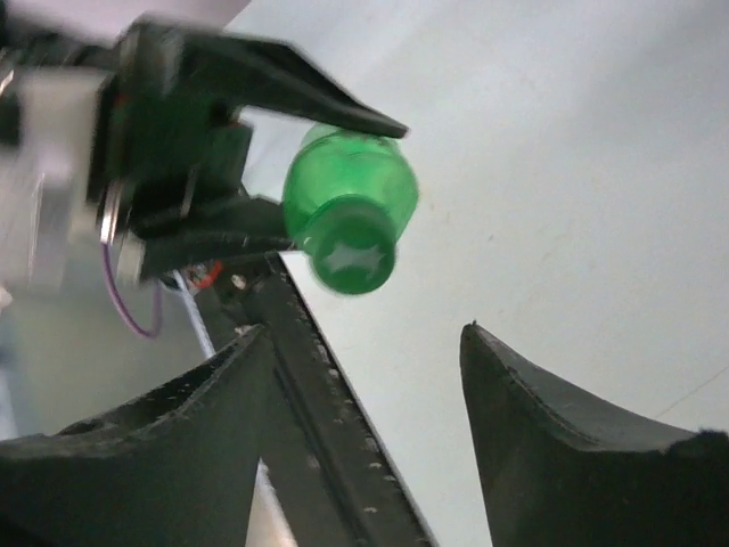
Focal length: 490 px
What is the position of the green bottle expressed in the camera frame? Axes: x right, y down, z forward. Answer in cm.
=> (-0.6, -2.8, 17.4)
